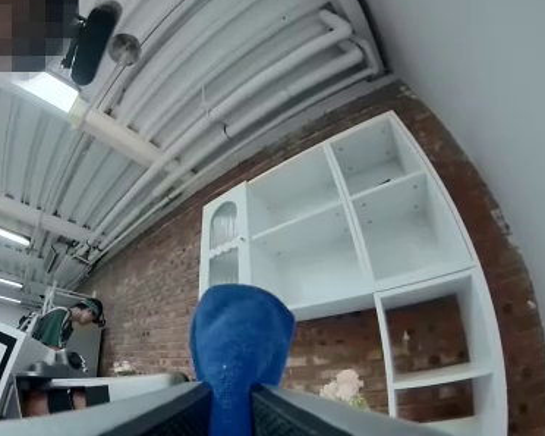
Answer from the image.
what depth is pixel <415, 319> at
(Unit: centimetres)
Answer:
73.8 cm
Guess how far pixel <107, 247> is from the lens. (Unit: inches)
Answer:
93.5 in
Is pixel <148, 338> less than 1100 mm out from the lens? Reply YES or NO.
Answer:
NO
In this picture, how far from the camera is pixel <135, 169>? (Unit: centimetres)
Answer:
206.2 cm
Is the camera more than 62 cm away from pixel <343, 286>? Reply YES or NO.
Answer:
YES
